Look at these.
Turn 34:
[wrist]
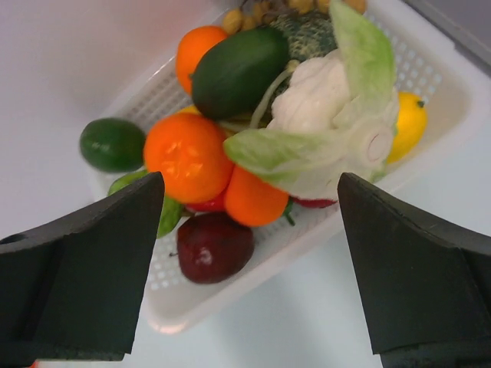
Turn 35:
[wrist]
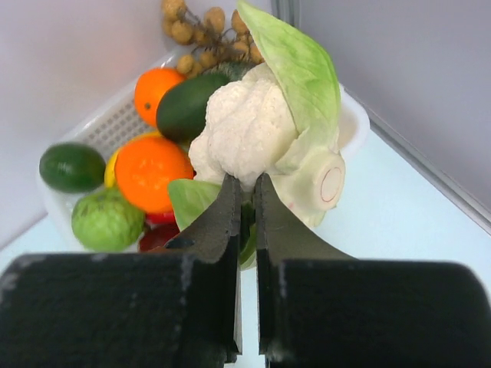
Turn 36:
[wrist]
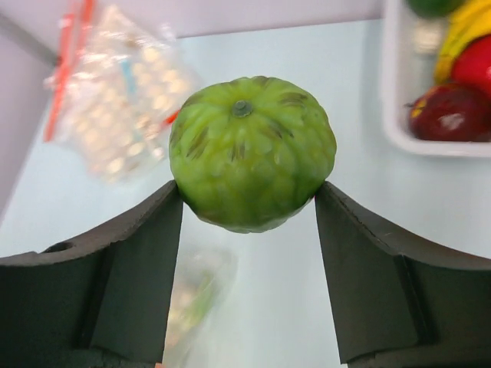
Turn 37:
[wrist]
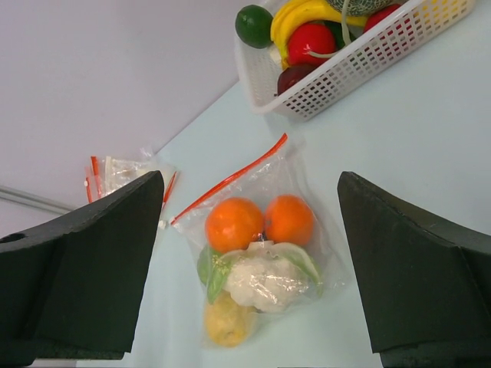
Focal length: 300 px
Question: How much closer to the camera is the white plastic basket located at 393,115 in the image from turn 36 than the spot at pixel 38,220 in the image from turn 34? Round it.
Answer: 6 cm

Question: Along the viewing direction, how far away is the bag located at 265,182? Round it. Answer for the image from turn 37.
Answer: 55 cm

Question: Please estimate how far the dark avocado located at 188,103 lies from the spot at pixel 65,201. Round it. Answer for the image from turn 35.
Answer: 22 cm

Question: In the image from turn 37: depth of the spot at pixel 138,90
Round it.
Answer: 66 cm

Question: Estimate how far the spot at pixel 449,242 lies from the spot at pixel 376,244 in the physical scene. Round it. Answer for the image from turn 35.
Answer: 9 cm

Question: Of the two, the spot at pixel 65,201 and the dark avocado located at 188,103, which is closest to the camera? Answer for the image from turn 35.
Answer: the dark avocado located at 188,103

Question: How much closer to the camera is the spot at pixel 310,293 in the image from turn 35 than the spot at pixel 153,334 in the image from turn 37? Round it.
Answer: 61 cm

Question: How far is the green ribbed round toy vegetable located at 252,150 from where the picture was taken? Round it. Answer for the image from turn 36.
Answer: 11 cm

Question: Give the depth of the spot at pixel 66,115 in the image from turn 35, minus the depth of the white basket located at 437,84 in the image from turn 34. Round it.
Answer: 8 cm

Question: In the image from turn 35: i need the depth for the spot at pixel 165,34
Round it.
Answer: 35 cm

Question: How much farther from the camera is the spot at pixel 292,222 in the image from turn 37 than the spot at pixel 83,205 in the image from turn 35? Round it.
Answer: 6 cm

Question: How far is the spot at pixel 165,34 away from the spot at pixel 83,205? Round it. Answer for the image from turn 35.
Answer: 22 cm

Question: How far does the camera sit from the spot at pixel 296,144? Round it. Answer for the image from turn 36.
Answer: 12 cm

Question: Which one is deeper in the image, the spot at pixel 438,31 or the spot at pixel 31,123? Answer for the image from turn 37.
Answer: the spot at pixel 31,123

